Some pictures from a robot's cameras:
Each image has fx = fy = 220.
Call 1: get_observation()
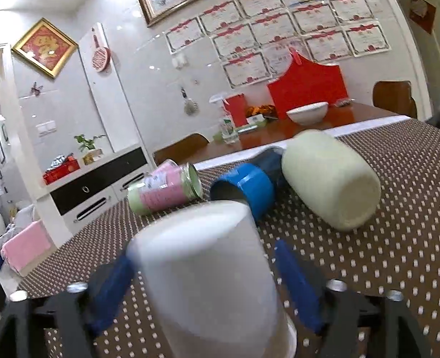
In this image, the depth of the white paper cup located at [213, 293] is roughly 0.076 m.
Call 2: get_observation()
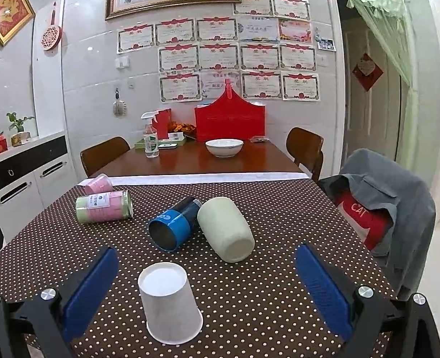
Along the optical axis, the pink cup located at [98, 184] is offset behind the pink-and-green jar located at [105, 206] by 0.131 m.
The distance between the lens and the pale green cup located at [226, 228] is 0.343 m.
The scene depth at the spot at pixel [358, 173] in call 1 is 0.152 m.
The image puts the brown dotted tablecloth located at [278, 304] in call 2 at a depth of 0.264 m.
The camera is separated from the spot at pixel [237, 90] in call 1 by 1.328 m.
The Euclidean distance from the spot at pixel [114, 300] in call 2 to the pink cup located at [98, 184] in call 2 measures 0.407 m.
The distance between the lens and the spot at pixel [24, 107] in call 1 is 1.066 m.
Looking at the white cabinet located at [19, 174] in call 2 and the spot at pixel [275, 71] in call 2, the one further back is the spot at pixel [275, 71] in call 2.
